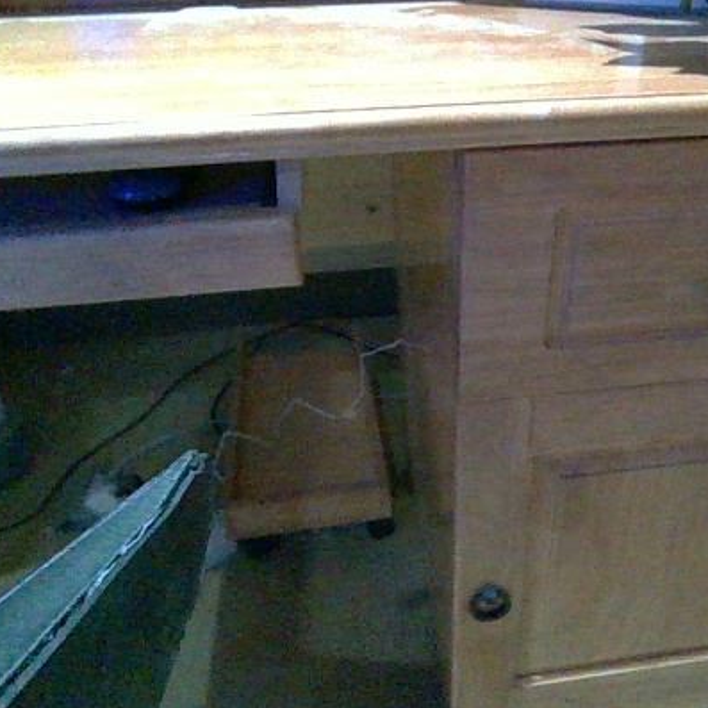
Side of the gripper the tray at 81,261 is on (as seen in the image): left
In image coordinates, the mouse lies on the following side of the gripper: left.
